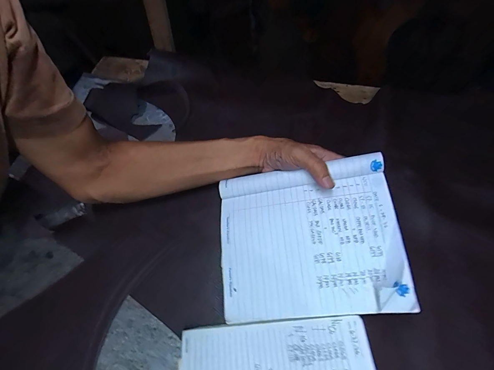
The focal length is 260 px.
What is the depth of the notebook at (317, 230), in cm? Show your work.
Endpoints: (220, 240), (402, 240)
Physical size ≈ 22.0 cm
Apparent size = 402 - 220 = 182 px
Depth = focal length × physical size / apparent size = 260 × 22.0 / 182 = 31.4 cm
